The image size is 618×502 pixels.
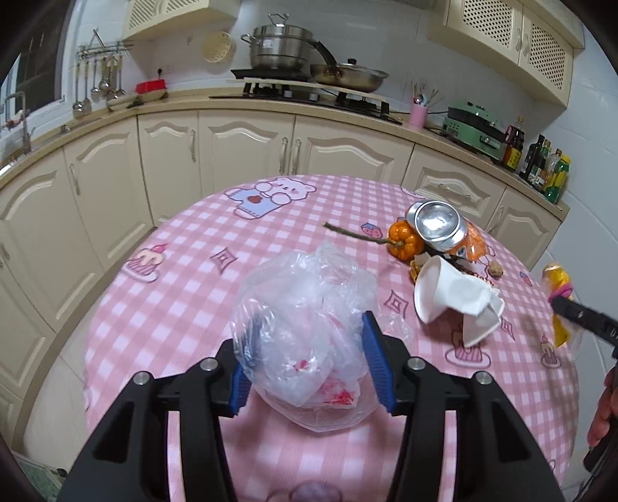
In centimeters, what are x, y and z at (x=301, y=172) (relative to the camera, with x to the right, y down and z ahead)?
(-3.7, -30.9, 81.4)

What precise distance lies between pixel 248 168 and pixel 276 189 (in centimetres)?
60.7

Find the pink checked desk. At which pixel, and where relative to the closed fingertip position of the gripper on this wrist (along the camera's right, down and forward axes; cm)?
(185, 301), offset (-9.7, -0.2, 3.3)

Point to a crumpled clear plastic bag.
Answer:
(306, 328)

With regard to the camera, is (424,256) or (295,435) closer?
(295,435)

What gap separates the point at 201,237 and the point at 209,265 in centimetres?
4.3

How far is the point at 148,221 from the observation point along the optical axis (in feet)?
3.681

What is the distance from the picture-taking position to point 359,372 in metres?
0.094

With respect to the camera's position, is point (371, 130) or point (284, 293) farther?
point (371, 130)

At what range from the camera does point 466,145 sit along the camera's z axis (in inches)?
28.33

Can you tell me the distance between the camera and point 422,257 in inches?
8.64

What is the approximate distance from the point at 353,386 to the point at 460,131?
3.331 ft

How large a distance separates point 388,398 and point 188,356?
126 mm

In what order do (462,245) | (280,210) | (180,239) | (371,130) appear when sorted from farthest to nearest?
(371,130) > (280,210) > (180,239) > (462,245)

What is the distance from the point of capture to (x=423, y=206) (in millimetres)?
220

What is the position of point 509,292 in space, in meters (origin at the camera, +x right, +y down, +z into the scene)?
(0.261, 0.045, 0.232)

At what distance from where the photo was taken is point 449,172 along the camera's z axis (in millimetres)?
683

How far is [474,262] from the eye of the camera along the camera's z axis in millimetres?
268

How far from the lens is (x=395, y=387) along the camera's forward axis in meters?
0.067
